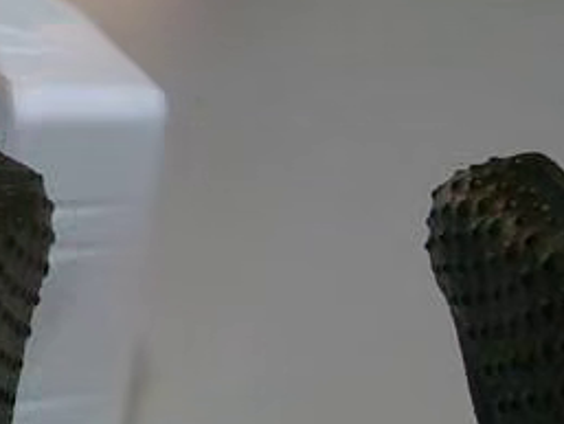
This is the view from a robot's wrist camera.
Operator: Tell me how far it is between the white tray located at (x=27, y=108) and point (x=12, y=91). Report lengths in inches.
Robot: 0.2 in.
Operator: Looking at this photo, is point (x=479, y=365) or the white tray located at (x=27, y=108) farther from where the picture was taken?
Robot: The white tray located at (x=27, y=108).
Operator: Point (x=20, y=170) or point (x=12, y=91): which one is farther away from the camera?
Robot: Point (x=12, y=91).
